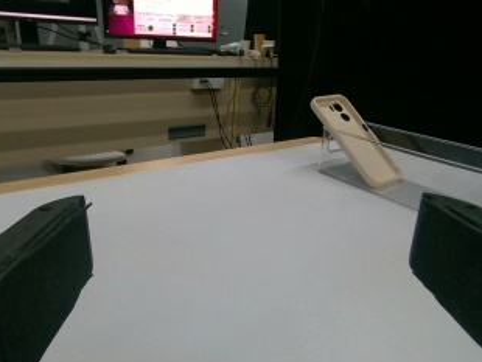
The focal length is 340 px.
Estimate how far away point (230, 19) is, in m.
2.831
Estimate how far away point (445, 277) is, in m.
0.081
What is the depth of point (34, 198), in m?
0.405
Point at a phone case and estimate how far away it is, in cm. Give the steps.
Pixel: (339, 117)
Edges: (323, 97), (388, 184)
Size in pixels = √((388 - 323)² + (184 - 97)²) = 109 px
Real size ≈ 17.0 cm
Distance from the camera = focal length × real size / size in pixels = 340 × 17.0 / 109 = 53.0 cm
